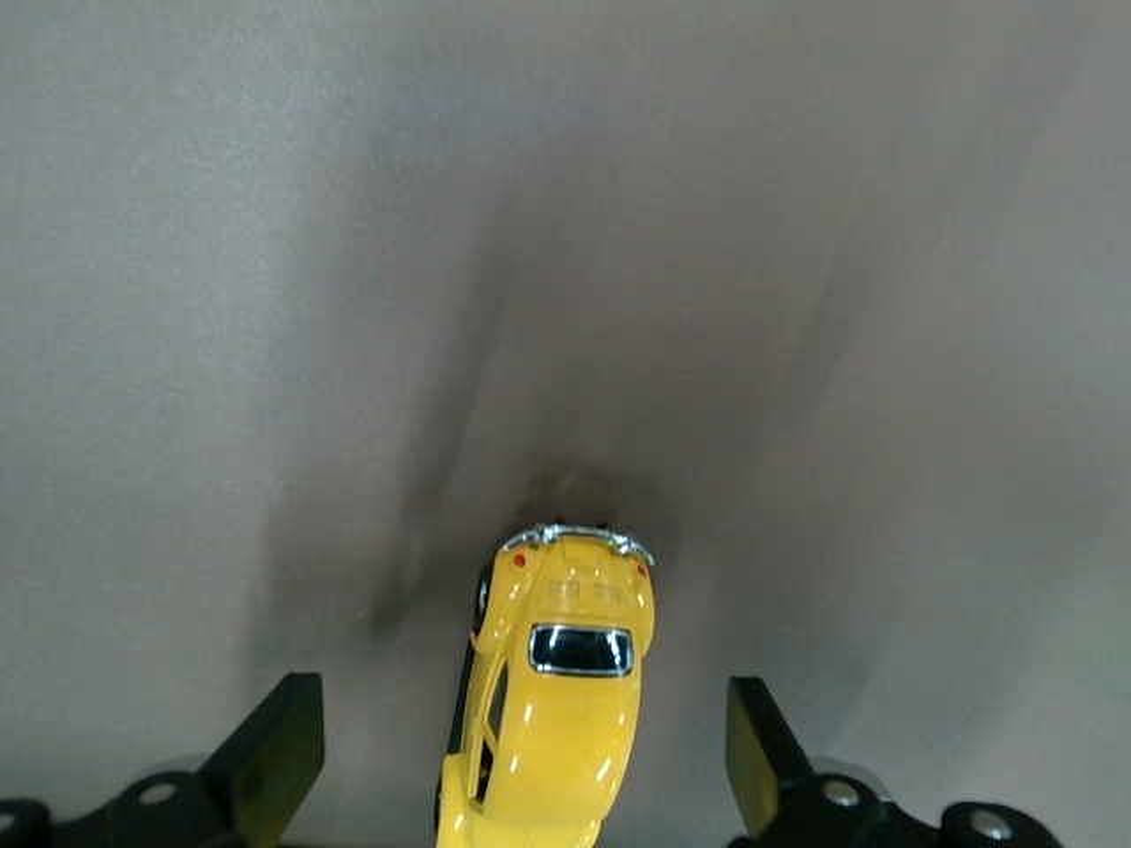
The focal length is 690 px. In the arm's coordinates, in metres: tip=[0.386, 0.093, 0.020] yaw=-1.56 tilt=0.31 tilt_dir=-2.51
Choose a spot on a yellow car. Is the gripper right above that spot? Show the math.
Yellow car: pixel (552, 681)
Where the gripper would land: (527, 690)
Offset right in the image: about 0.004 m
Offset up in the image: about 0.009 m
Image right, in the arm's axes = (cos(yaw), sin(yaw)) = (cos(-1.56), sin(-1.56)) = (0.011, -1.000)
Image up, in the arm's axes = (-sin(yaw), cos(yaw)) = (1.000, 0.011)
Move = offset right * image right + offset up * image up = 0.004 * (0.011, -1.000) + 0.009 * (1.000, 0.011) = (0.009, -0.004) m
Goal = tip + move = (0.386, 0.093) + (0.009, -0.004) = (0.395, 0.089) m
Distance to move = sqrt(0.009^2 + (-0.004)^2) = 0.010 m
Lined up (within 0.02 m)? 0.010 < 0.02, so yes
